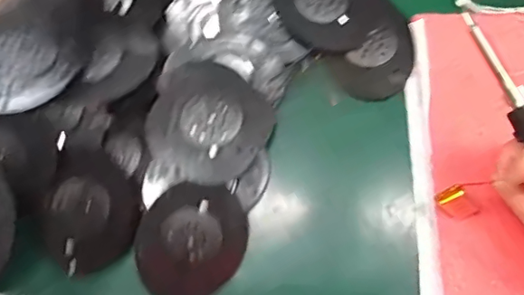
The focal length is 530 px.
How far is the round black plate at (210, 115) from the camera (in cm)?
36.8
